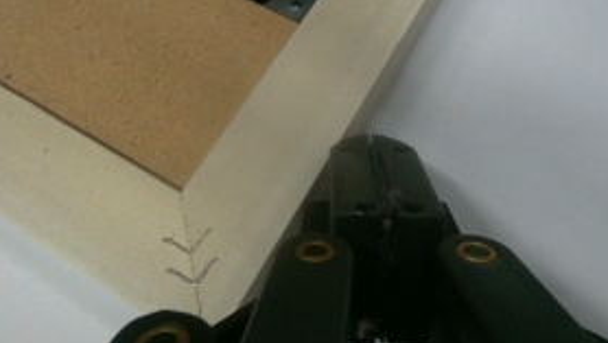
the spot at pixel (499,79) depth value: 4.9 inches
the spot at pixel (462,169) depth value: 4.6 inches
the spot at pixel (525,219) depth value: 4.4 inches
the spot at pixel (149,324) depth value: 2.5 inches
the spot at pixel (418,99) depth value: 4.5 inches
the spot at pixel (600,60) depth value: 4.8 inches
